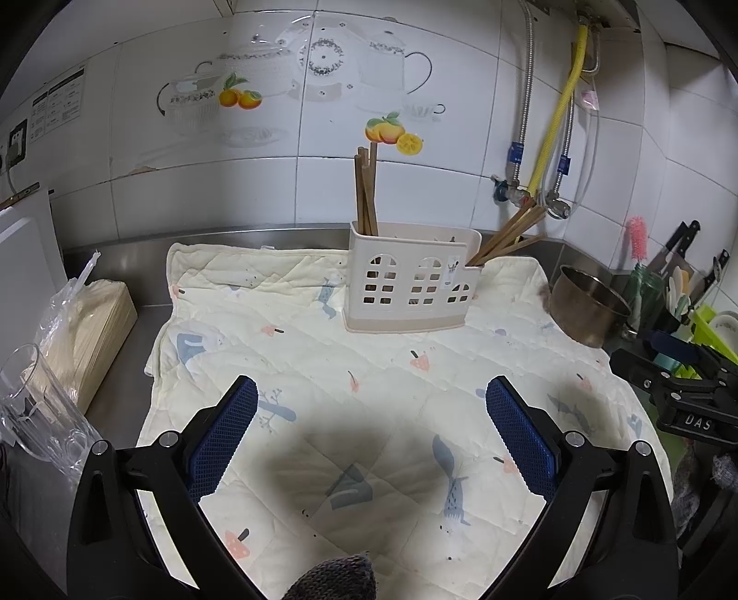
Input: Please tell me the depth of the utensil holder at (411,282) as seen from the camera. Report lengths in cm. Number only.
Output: 36.8
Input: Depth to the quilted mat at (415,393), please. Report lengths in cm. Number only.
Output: 31.5
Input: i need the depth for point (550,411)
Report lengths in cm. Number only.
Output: 29.3
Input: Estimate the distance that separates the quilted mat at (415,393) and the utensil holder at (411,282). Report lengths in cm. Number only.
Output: 14.1
